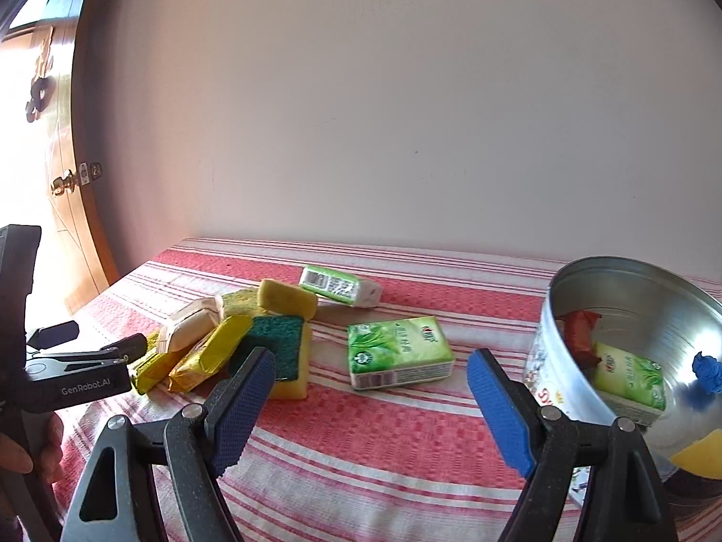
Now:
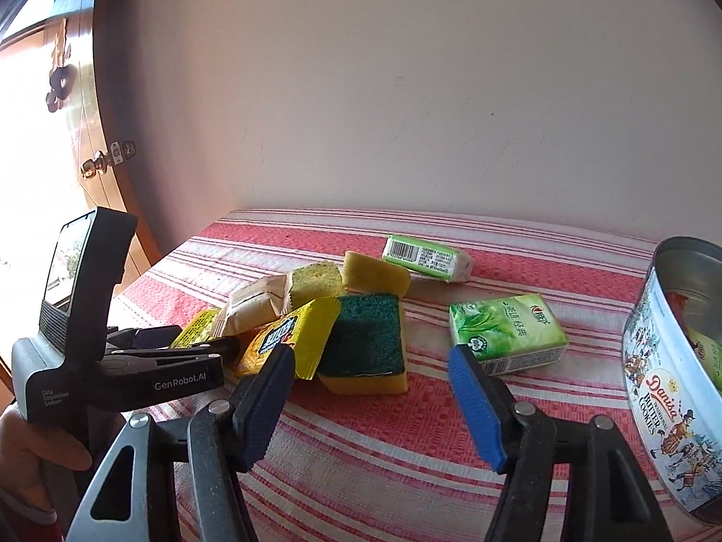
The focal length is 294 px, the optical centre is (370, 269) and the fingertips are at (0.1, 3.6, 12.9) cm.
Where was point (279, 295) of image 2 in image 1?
[216, 315]
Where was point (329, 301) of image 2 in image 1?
[244, 319]
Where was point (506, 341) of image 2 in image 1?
[390, 356]
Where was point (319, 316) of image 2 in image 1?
[230, 331]
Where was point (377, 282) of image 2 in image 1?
[286, 305]
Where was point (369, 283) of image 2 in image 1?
[279, 306]
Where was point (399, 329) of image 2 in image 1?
[299, 344]
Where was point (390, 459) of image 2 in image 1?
[285, 452]
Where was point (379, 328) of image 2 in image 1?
[282, 343]
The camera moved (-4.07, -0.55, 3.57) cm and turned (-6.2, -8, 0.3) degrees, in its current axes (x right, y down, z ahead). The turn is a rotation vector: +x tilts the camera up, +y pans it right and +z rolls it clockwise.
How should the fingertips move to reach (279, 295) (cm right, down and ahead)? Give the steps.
In image 1: (216, 315)
Lens distortion: too large to triangulate
Depth by eye ≈ 20.4 cm
Right of the camera ≈ -6.5 cm
Down from the camera ≈ 1.9 cm
From the fingertips = (right, down, depth) - fingertips = (-6.5, 1.9, 20.4) - (0.1, 3.6, 12.9) = (-6.6, -1.7, 7.5) cm
Between the fingers? no
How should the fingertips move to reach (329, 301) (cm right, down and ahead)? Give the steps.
In image 1: (244, 319)
Lens distortion: too large to triangulate
Depth by eye ≈ 17.7 cm
Right of the camera = (x - centre x) × depth / focal length = (329 - 370) × 17.7 / 294 = -2.5 cm
Down from the camera = (y - centre y) × depth / focal length = (301 - 269) × 17.7 / 294 = 1.9 cm
From the fingertips = (right, down, depth) - fingertips = (-2.5, 1.9, 17.7) - (0.1, 3.6, 12.9) = (-2.6, -1.7, 4.8) cm
Between the fingers? no
